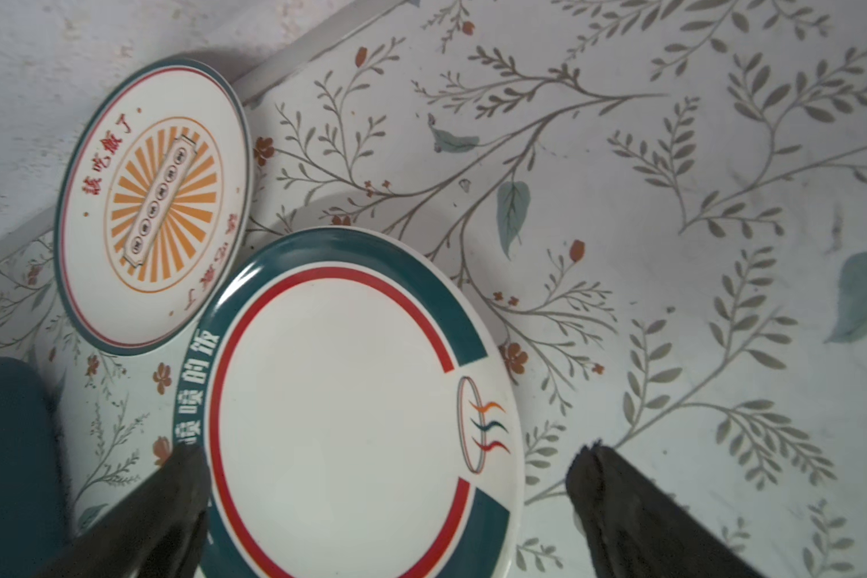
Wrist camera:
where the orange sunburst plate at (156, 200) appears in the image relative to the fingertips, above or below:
Above
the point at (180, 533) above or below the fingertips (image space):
Below
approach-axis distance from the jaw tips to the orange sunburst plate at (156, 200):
18.5 centimeters
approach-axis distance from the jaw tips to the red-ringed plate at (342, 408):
7.3 centimeters
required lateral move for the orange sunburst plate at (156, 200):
Left
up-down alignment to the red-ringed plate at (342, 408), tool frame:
6.1 centimeters down
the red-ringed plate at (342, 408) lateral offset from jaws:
2.6 centimeters to the left
